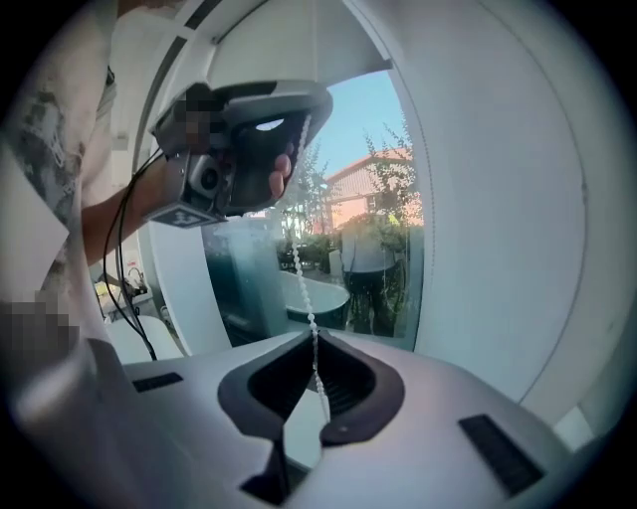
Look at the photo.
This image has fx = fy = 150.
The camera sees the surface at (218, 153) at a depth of 11 centimeters.
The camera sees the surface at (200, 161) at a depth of 8 centimeters.
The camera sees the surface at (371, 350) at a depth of 7 centimeters.
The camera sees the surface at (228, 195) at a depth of 13 centimeters.
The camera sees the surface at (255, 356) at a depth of 7 centimeters.
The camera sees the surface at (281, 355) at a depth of 7 centimeters.
